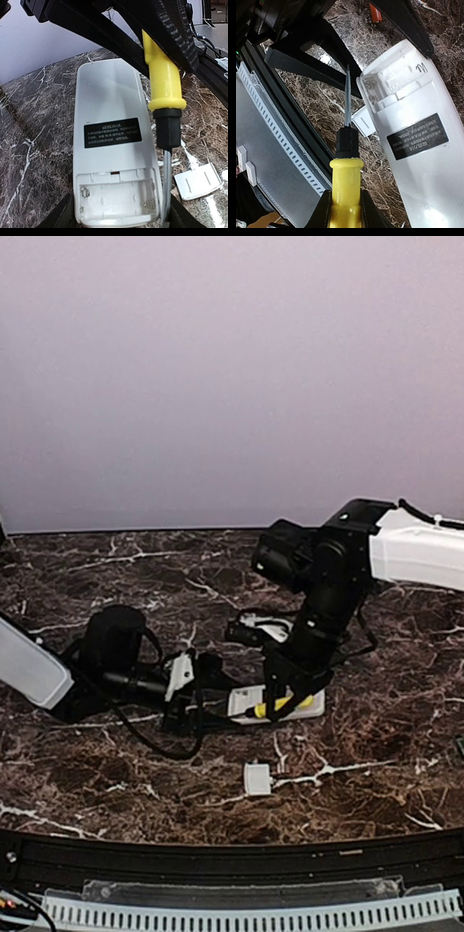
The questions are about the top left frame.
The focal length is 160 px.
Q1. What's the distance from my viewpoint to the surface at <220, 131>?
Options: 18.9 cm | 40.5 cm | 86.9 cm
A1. 18.9 cm

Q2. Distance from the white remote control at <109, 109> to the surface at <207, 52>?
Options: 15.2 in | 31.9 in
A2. 15.2 in

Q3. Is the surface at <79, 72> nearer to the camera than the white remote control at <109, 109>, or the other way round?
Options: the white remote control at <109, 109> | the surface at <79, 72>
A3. the white remote control at <109, 109>

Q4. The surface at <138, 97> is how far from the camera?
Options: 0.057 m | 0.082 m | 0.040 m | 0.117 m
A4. 0.117 m

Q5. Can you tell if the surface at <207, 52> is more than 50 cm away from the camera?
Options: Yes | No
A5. No

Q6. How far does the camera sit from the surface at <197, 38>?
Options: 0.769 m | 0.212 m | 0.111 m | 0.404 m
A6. 0.404 m

